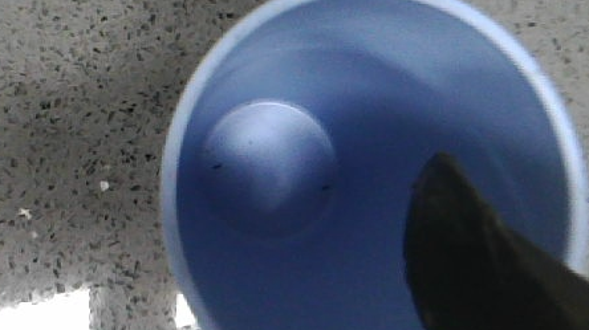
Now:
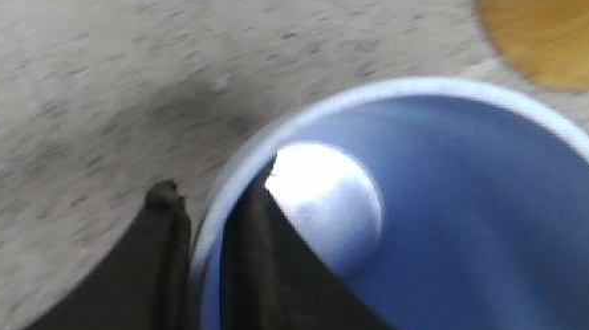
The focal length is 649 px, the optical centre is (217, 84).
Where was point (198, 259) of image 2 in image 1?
on the gripper
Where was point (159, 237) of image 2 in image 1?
on the gripper
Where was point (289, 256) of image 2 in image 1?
on the gripper
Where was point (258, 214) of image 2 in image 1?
on the gripper
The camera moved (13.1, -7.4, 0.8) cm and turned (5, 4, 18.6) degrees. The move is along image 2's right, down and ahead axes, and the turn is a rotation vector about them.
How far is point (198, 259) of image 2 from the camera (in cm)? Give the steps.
Same point in image 1: it moves with the camera, so can't triangulate
Depth ≈ 10.7 cm
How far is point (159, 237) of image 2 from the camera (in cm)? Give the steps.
Same point in image 1: it moves with the camera, so can't triangulate
Depth ≈ 9.9 cm
